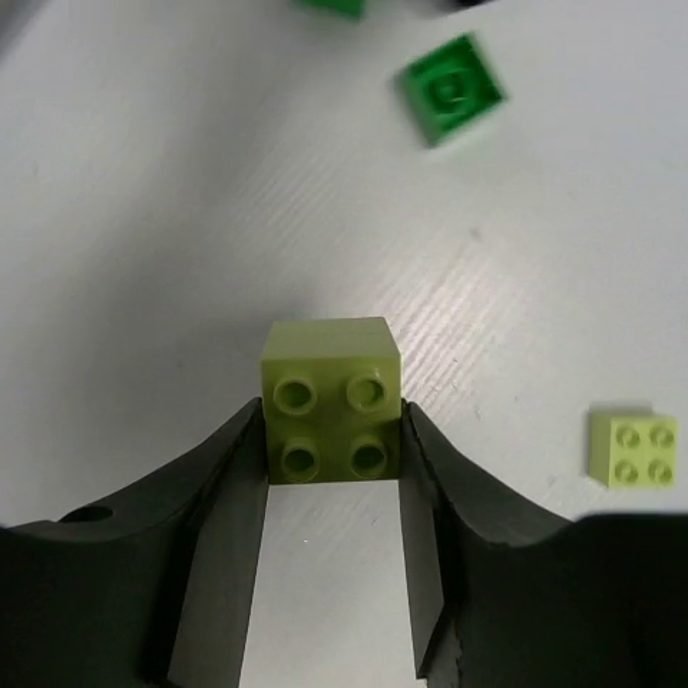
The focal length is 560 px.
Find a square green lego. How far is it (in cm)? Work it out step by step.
Location: (328, 371)
Edges: (262, 403), (400, 397)
Size in pixels = sqrt((400 - 262)^2 + (403 - 397)^2) = 138 px
Physical size ≈ 3.1 cm
Distance = focal length * physical size / size in pixels = 560 * 3.1 / 138 = 12.6 cm
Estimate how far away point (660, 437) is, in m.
0.248
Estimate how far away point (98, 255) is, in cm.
24.4
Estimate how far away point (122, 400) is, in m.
0.249
